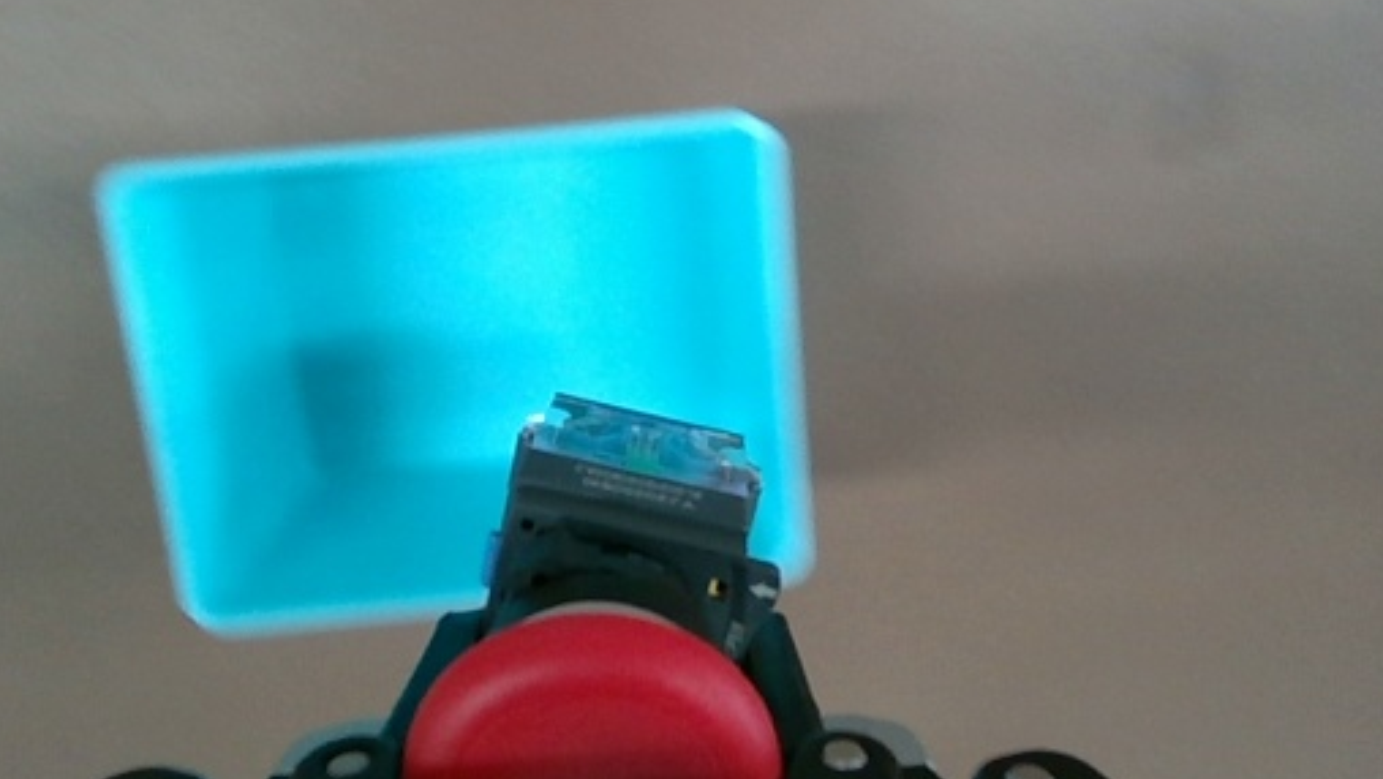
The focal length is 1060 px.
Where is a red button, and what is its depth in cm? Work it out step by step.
Position in the image: (594, 766)
Edge pixels: (407, 764), (779, 764)
Size in the image = 779 - 407 = 372 px
Physical size ~ 3.9 cm
Distance = focal length * physical size / size in the image = 1060 * 3.9 / 372 = 11.1 cm
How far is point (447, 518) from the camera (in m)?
0.287
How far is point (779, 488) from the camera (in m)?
0.268
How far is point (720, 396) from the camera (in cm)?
30.7
